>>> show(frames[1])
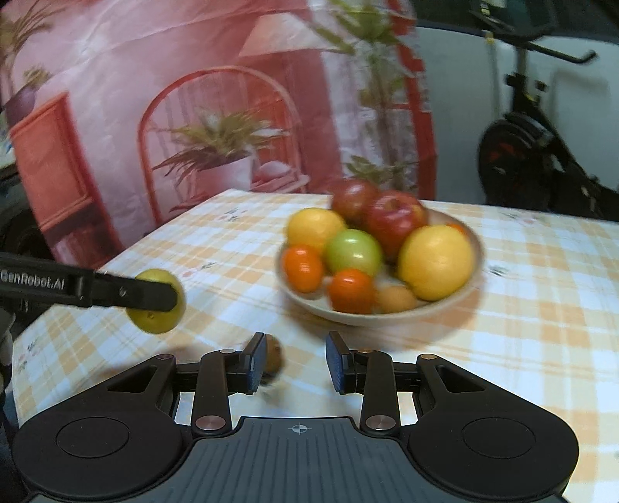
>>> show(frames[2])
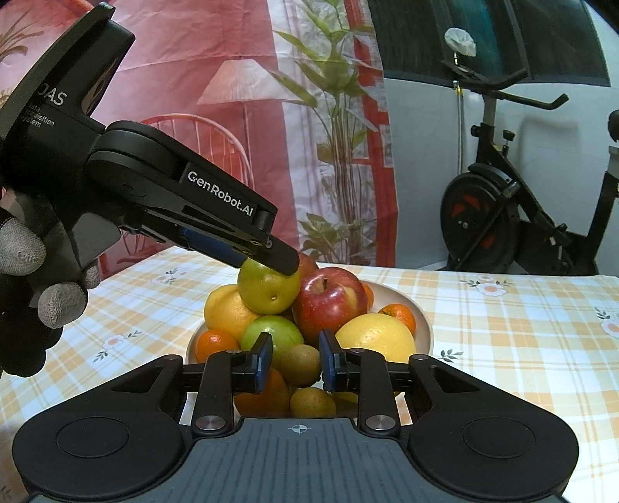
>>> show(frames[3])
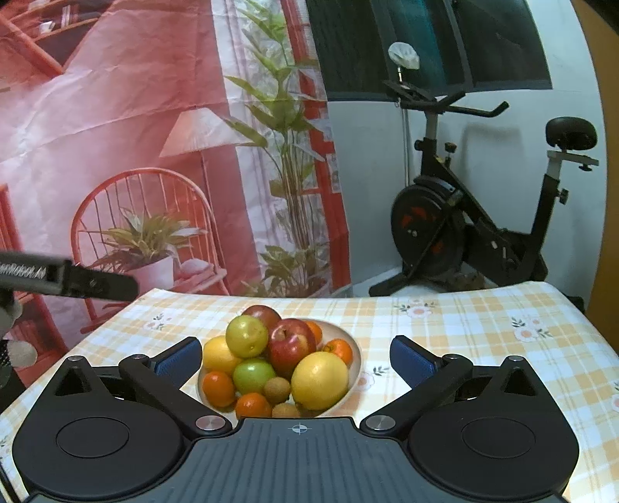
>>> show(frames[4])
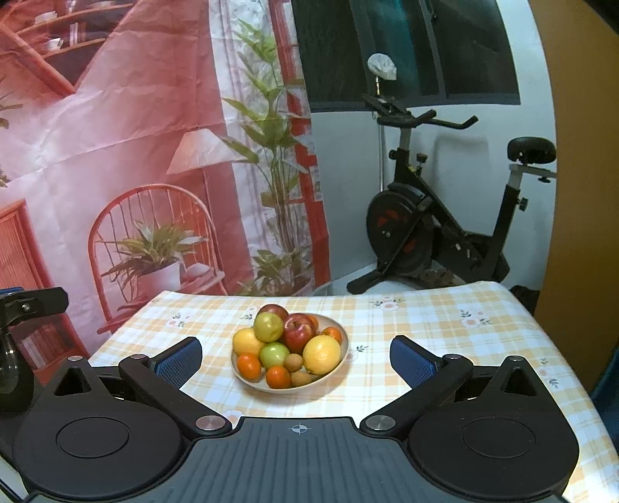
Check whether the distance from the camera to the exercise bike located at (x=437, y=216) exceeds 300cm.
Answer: Nope
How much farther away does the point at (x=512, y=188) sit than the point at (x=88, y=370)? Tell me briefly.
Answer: 75.0cm behind.
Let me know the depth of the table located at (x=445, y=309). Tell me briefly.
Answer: Estimated at 50.8cm.
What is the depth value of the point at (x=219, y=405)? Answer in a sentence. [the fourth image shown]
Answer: I'd say 38.6cm.
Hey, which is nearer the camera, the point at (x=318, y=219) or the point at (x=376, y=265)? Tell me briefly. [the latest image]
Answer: Closer: the point at (x=318, y=219)
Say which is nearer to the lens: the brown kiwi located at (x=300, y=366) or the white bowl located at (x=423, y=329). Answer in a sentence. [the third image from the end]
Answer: Pretty sure it's the brown kiwi.
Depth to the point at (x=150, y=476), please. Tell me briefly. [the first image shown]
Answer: 3.7cm or so.
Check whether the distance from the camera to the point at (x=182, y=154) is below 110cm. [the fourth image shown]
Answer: Yep
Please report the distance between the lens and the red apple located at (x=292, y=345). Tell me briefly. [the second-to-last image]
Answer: About 30.1cm from the camera.
